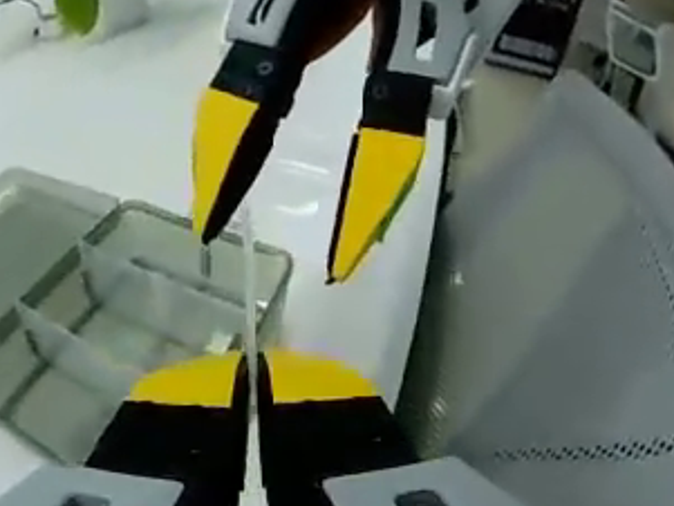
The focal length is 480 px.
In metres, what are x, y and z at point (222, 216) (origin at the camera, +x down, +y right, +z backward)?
(-0.012, -0.038, -0.155)

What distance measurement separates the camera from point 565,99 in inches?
11.26

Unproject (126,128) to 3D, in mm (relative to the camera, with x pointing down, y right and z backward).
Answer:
(-117, -204, -415)

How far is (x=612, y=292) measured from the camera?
20.9 cm

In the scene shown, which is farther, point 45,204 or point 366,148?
point 45,204

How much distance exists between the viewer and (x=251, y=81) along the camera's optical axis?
0.483ft

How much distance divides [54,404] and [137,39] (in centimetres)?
56.8

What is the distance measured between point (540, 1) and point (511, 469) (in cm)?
302.3

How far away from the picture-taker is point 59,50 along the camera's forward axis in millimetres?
537

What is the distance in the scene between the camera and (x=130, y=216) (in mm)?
277

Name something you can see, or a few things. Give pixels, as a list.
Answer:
- open clear plastic box [81,303]
- thin clear divider [249,292]

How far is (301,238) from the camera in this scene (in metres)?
0.348

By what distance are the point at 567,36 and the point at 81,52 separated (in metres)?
2.891

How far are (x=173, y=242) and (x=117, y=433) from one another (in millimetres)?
223

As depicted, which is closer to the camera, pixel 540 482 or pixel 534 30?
pixel 540 482

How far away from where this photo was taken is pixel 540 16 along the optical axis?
2.538m

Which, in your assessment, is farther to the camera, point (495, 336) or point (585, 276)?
point (495, 336)

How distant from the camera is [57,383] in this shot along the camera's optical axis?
0.224 meters
